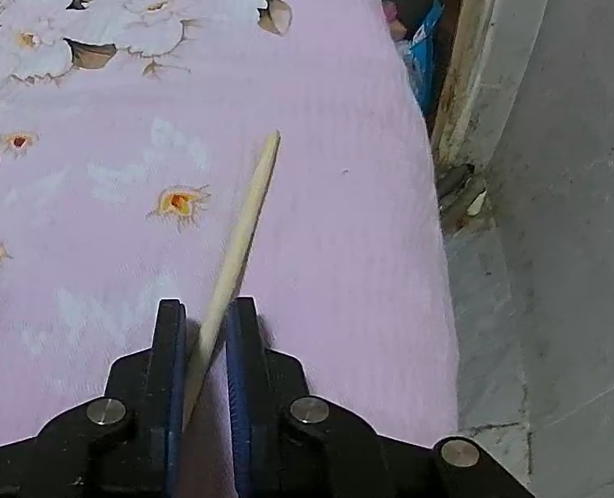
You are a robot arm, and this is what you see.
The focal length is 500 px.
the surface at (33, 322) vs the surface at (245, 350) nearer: The surface at (245, 350)
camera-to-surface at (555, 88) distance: 763 millimetres
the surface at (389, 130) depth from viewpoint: 180 millimetres
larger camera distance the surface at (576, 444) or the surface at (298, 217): The surface at (576, 444)
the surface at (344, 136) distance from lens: 173 millimetres
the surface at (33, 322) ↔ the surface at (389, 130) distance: 138 millimetres
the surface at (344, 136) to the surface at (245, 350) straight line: 96 millimetres
